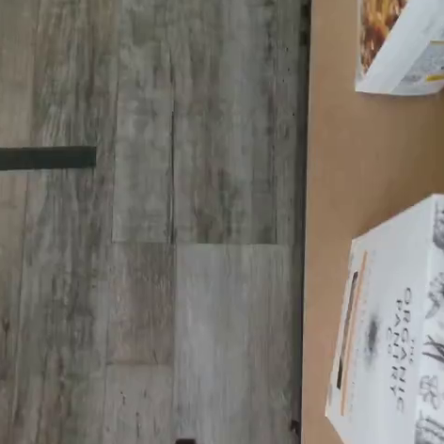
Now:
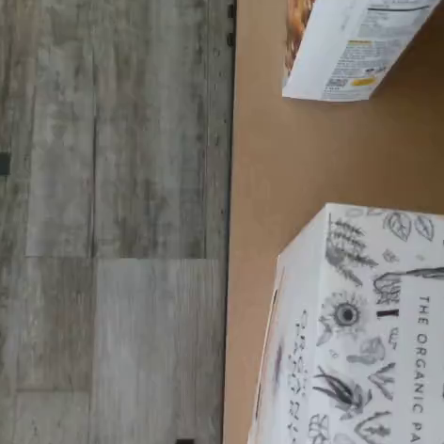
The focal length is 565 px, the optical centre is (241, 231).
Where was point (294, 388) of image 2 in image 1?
[398, 356]
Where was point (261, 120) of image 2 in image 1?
[335, 114]
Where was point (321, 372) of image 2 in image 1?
[430, 340]
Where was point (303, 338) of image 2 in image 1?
[407, 312]
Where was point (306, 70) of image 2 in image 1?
[383, 67]
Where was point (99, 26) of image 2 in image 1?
[175, 26]
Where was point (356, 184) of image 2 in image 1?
[426, 174]
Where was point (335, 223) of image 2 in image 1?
[441, 212]
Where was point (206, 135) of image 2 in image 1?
[275, 128]
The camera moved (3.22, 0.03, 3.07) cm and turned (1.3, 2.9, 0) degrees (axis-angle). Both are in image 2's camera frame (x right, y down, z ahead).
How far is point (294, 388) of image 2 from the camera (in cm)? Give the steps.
In image 1: (398, 356)
Lens distortion: small
Without the rotation = (398, 356) rotated by (-1.3, -2.9, 0) degrees = (368, 368)
Parallax in x = 368 - 294 = 74 px
Pixels from centre = 368 - 241 = 127 px
Depth = (focal length * move right - pixels from centre * move ahead) / parallax = (565 * 3.22 - 127 * 3.07) / 74 = (1819.3 - 389.89) / 74 = 1429.41 / 74 = 19.3 cm
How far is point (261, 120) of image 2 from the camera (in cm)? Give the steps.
In image 1: (335, 114)
Lens distortion: small
Without the rotation = (335, 114) rotated by (-1.3, -2.9, 0) degrees = (305, 128)
Parallax in x = 305 - 261 = 44 px
Pixels from centre = 305 - 241 = 64 px
Depth = (focal length * move right - pixels from centre * move ahead) / parallax = (565 * 3.22 - 64 * 3.07) / 44 = (1819.3 - 196.48) / 44 = 1622.82 / 44 = 36.9 cm
